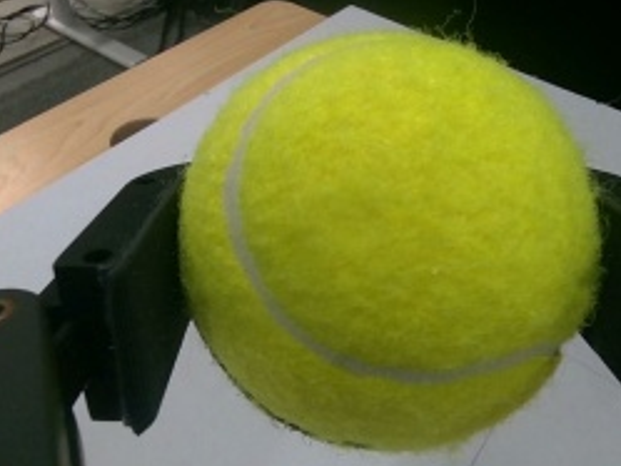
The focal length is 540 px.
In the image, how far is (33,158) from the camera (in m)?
0.409

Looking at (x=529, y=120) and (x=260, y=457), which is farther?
(x=260, y=457)

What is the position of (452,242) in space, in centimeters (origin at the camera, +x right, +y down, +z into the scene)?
(2.0, 0.1, 7.6)

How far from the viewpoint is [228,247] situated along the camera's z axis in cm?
8.4

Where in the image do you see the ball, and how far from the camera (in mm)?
(392, 237), 76 mm

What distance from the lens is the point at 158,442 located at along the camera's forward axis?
0.789 feet

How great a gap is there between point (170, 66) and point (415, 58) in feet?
1.492

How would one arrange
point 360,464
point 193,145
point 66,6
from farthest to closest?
point 66,6 > point 193,145 > point 360,464

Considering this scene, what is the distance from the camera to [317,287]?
0.256 ft

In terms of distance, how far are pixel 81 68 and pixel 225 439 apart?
1740 millimetres

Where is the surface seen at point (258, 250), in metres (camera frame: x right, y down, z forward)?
(-0.008, 0.003, 0.081)

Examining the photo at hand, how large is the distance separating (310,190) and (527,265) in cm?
3.4

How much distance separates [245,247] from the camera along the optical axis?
8.2 cm

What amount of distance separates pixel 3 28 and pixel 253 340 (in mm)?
2185

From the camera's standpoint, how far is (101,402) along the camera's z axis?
0.275ft

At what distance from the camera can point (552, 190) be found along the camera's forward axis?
0.266 ft

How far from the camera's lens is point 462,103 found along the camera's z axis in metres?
0.081

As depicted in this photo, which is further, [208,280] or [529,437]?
[529,437]
